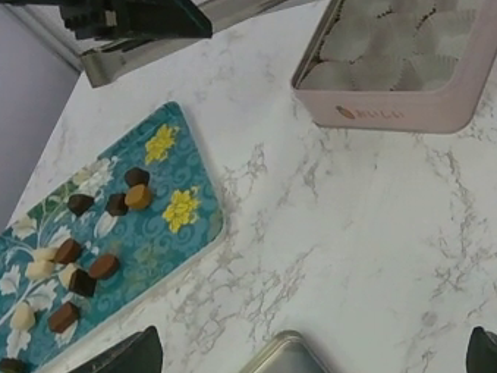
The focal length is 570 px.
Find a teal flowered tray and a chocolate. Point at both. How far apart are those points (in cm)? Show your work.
Teal flowered tray: pixel (153, 241), depth: about 65.9 cm
Chocolate: pixel (65, 316), depth: about 65.2 cm
Gap in the image plane: about 13.1 cm
Depth gap = 65.9 - 65.2 = 0.7 cm
Total distance = sqrt(gap in the image plane^2 + depth gap^2) = sqrt(13.1^2 + 0.7^2) = 13.1 cm
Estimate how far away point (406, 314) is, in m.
0.47
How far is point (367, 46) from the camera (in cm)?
60.3
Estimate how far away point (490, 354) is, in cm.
12.9
